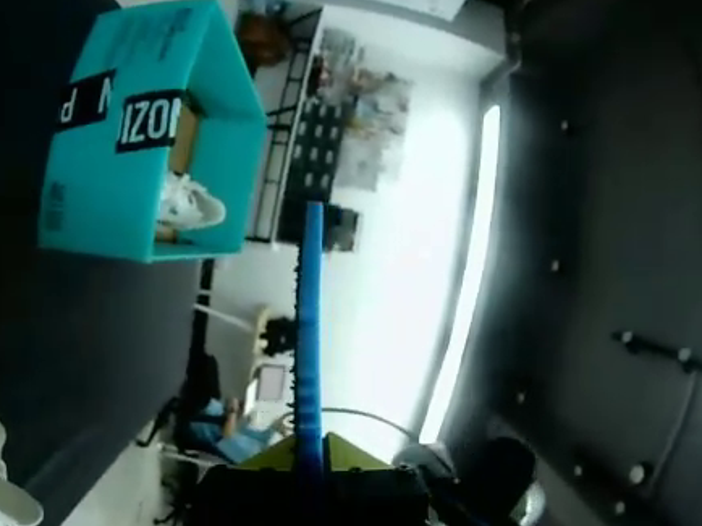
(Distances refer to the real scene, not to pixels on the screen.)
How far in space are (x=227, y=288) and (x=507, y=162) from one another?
296.2cm

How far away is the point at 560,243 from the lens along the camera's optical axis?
285.2cm

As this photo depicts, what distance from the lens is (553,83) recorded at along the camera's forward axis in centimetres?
289.1

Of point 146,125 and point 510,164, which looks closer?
point 146,125

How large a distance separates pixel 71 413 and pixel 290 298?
110.36 inches

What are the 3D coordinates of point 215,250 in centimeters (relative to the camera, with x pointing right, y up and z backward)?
(-24.5, 2.8, -59.1)

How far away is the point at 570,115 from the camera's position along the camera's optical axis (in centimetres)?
275.3

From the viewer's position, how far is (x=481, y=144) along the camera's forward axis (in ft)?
11.20

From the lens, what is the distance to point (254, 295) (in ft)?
10.06

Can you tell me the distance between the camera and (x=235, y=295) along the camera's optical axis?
3.04m

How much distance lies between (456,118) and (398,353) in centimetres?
255.6

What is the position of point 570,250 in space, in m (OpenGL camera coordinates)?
(2.046, 0.182, -2.719)

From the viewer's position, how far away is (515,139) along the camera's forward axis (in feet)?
9.93

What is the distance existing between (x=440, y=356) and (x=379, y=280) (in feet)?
3.46

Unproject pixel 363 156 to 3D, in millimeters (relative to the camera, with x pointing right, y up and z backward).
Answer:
(119, 942, -2913)

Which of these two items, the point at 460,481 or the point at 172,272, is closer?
the point at 460,481

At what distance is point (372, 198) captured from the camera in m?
3.18

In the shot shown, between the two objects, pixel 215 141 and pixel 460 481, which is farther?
pixel 215 141

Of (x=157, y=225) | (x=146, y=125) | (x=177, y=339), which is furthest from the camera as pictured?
(x=177, y=339)

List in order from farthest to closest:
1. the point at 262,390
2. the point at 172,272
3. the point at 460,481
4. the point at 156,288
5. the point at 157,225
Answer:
the point at 262,390 → the point at 172,272 → the point at 156,288 → the point at 157,225 → the point at 460,481

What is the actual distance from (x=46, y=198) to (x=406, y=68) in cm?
371.5

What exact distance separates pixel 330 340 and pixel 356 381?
0.51 metres

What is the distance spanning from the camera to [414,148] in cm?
325.7
